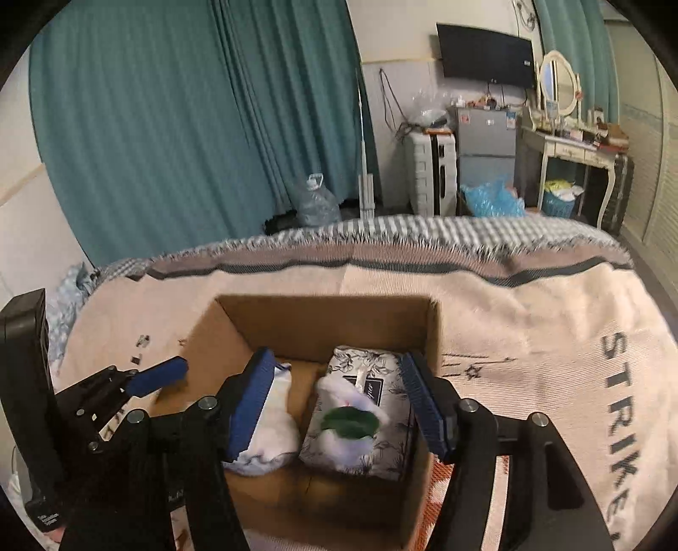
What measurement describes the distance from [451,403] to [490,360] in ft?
0.68

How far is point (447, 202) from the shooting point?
150.4cm

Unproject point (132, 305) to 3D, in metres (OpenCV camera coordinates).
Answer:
(-0.451, 0.047, 0.441)

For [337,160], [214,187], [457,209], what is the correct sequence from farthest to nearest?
[337,160] → [457,209] → [214,187]

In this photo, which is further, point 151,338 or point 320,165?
point 320,165

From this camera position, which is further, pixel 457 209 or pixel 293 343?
pixel 457 209

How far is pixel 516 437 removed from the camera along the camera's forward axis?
0.06 meters

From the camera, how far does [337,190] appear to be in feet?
6.72

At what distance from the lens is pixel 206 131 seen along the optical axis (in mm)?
1247

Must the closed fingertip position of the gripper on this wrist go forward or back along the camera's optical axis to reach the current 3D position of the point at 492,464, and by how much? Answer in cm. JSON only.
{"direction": "back", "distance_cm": 8.1}

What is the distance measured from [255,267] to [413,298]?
0.32 m

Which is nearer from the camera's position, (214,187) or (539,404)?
(539,404)

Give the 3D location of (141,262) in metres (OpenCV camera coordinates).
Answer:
(-0.587, -0.066, 0.614)

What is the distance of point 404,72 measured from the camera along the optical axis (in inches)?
51.58

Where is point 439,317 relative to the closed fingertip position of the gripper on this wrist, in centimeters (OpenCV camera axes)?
(7.2, -1.3, 5.0)

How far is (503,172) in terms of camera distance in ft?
4.26

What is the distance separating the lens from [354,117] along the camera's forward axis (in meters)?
1.66

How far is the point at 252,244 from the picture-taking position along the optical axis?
0.49 metres

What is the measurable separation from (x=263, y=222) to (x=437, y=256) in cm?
180.1

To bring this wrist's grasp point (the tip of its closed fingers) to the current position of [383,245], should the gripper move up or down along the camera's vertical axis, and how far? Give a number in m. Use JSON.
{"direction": "up", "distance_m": 0.098}

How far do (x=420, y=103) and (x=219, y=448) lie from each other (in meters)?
1.84

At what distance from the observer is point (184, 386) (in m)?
0.20

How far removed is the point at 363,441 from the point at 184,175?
57.07 inches

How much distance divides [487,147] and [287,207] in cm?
164.6

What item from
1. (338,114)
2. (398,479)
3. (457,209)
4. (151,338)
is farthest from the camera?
(338,114)

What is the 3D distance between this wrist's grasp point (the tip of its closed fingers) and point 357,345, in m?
0.12

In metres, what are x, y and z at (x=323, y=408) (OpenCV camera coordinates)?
(-0.013, 0.102, 0.198)
